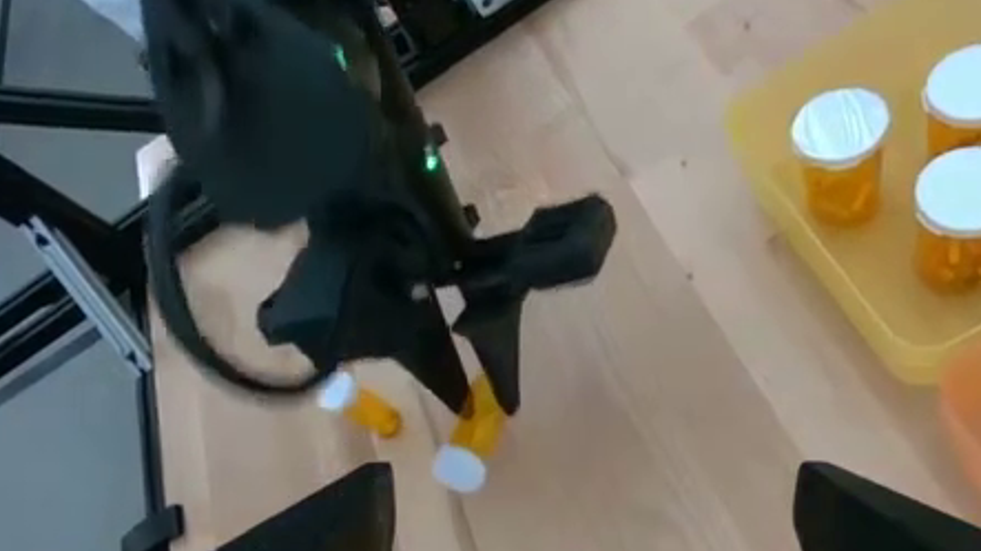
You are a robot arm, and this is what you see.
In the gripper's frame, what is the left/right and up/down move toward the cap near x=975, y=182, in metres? right by 0.192 m, then up by 0.022 m
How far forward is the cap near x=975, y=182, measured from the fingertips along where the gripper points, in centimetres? 23.2 cm
